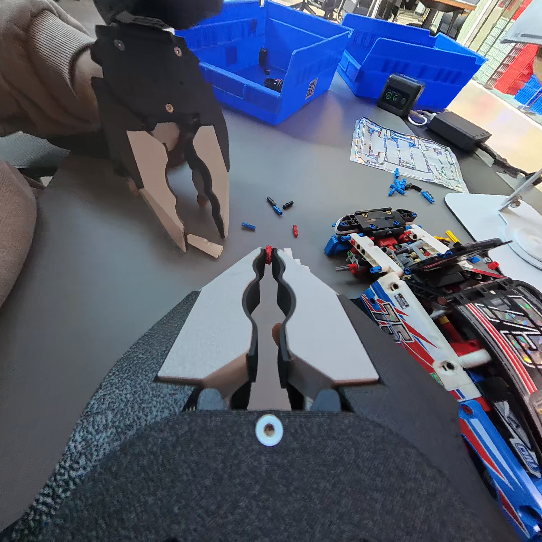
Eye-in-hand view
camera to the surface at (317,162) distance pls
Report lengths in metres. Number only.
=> 0.357
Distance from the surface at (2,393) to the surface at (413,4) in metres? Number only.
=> 3.823
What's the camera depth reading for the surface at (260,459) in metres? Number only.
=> 0.045
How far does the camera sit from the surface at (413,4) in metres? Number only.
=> 2.275
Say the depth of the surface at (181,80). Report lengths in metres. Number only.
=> 0.182
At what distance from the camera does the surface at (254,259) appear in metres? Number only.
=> 0.120
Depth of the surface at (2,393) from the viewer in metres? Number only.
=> 0.146
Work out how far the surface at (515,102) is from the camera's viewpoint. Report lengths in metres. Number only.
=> 3.401
